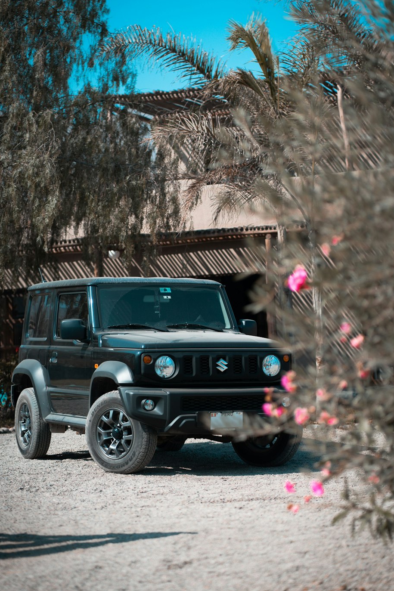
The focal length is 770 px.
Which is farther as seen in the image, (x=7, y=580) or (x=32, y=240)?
(x=32, y=240)

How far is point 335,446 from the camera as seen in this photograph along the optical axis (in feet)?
12.4

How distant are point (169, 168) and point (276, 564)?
495 inches

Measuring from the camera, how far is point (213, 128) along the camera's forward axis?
1542cm

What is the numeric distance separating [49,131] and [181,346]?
8802 millimetres

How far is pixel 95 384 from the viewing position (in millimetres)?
7996

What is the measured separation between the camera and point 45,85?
1586 centimetres

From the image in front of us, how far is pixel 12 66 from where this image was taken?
51.0ft

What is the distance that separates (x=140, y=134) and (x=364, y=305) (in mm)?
13814

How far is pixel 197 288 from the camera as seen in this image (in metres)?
8.92

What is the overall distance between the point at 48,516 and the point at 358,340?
3565 millimetres

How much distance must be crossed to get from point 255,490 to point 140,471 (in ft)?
4.90

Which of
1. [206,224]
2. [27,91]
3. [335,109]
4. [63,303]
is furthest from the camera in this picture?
[206,224]

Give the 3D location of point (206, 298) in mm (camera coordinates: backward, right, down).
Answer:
(-8938, 105, 40)

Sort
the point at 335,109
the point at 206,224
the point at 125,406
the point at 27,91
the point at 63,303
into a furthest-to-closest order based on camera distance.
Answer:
the point at 206,224, the point at 27,91, the point at 63,303, the point at 125,406, the point at 335,109

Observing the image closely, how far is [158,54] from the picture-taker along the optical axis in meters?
15.3

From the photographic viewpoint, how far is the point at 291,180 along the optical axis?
3.38m

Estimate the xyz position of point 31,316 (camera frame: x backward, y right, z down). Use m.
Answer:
(-9.57, -2.05, 0.26)

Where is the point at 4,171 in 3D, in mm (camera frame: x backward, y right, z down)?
(-15102, -3772, -2425)

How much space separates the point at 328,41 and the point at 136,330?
378cm

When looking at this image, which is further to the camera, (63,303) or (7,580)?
(63,303)

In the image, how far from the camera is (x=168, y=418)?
717 cm

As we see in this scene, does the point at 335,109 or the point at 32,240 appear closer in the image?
the point at 335,109
